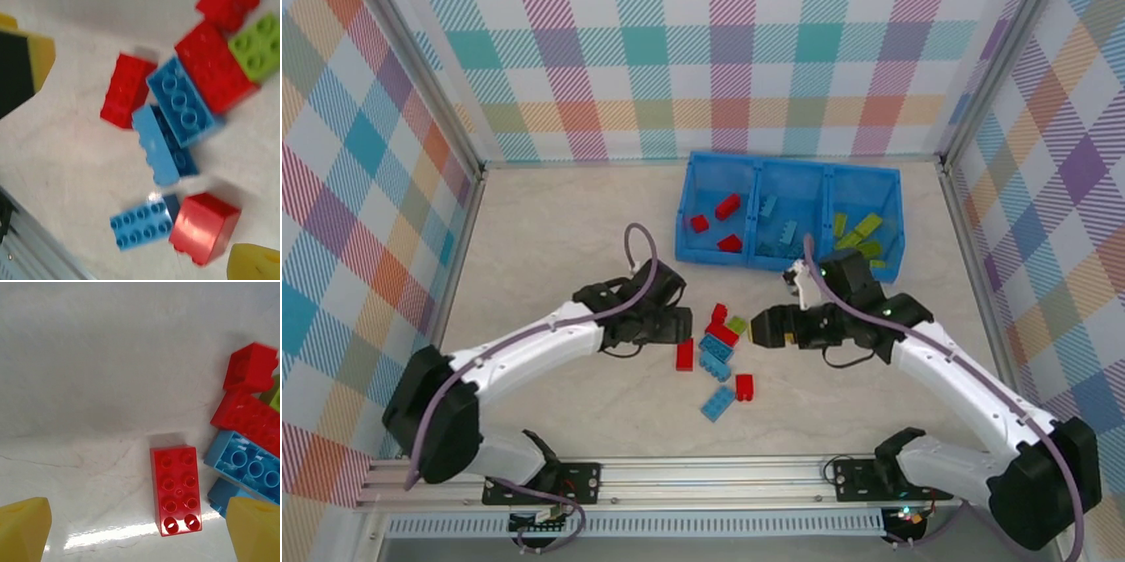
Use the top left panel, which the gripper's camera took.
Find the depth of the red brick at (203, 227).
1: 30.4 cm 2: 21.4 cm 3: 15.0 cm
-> 2
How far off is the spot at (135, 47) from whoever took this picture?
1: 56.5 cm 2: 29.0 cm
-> 2
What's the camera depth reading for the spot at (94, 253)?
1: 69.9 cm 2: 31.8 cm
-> 2
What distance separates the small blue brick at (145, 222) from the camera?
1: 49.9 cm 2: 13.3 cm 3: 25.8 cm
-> 3
